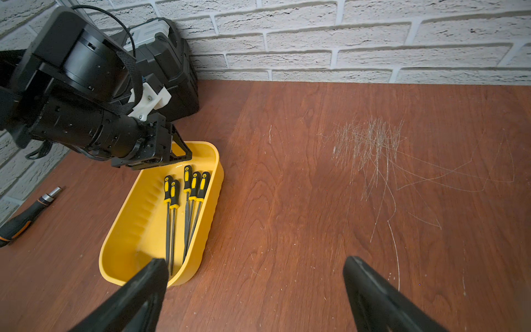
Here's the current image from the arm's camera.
> The yellow storage box seen at (135, 240) sits on which side of the fingers, left or right?
left
> What is the projected distance from the fingertips to the yellow storage box seen at (135, 240) along the approach direction, in millimetres? Just the number.
192
